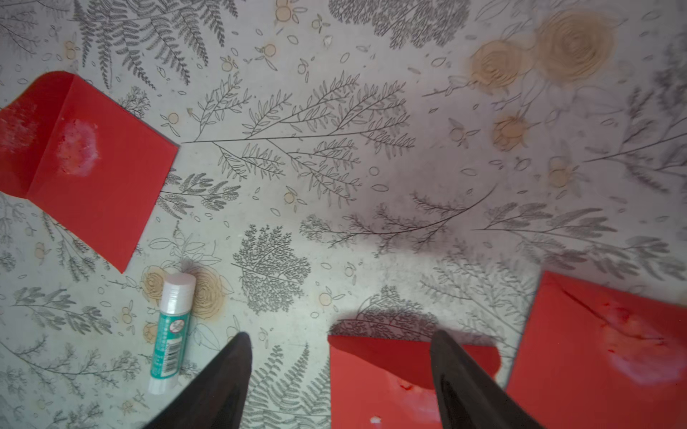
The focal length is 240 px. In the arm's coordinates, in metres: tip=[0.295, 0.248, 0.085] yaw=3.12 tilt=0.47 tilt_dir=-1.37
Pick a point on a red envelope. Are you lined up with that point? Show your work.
Red envelope: pixel (375, 389)
Going straight down, the gripper lands at: (351, 290)
Gap right in the image ≈ 0.016 m
Gap up in the image ≈ -0.056 m
Image right, in the arm's axes = (cos(yaw), sin(yaw)) = (cos(3.12), sin(3.12)) = (-1.000, 0.022)
Image up, in the arm's axes = (-sin(yaw), cos(yaw)) = (-0.022, -1.000)
Move = gap right × image right + gap up × image up = 0.016 × (-1.000, 0.022) + (-0.056) × (-0.022, -1.000) = (-0.015, 0.056) m
Target = tip + move = (0.295, 0.248) + (-0.015, 0.056) = (0.280, 0.304) m
Distance to move = √((-0.015)² + 0.056²) = 0.058 m
Lined up (within 0.02 m)? 0.058 ≥ 0.02, so no
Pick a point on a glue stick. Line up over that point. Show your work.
Glue stick: pixel (171, 332)
Going straight down, the gripper lands at: (351, 290)
Gap right in the image ≈ -0.133 m
Gap up in the image ≈ -0.035 m
Image right, in the arm's axes = (cos(yaw), sin(yaw)) = (cos(3.12), sin(3.12)) = (-1.000, 0.022)
Image up, in the arm's axes = (-sin(yaw), cos(yaw)) = (-0.022, -1.000)
Move = gap right × image right + gap up × image up = -0.133 × (-1.000, 0.022) + (-0.035) × (-0.022, -1.000) = (0.134, 0.032) m
Target = tip + move = (0.295, 0.248) + (0.134, 0.032) = (0.429, 0.280) m
Distance to move = √(0.134² + 0.032²) = 0.138 m
Already lined up (within 0.02 m)? 0.138 ≥ 0.02, so no
